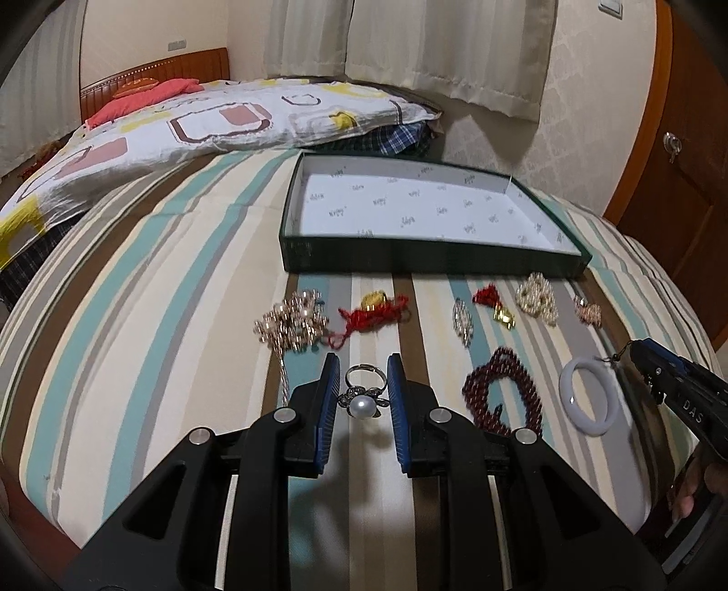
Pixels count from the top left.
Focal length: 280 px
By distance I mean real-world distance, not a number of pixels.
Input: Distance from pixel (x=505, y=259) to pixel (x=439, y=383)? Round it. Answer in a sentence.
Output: It comes to 14 cm.
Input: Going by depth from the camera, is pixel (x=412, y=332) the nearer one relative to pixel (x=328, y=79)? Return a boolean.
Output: true
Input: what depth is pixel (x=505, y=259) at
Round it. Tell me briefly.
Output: Approximately 23 cm.
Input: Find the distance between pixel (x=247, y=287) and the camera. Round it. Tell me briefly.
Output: About 20 cm from the camera.
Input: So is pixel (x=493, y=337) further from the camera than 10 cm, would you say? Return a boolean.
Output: true
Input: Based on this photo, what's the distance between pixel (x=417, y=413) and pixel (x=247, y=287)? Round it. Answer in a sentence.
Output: It comes to 17 cm.
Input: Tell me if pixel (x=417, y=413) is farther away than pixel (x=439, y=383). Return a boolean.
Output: false
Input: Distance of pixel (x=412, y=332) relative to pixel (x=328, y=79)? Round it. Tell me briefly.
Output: approx 140 cm
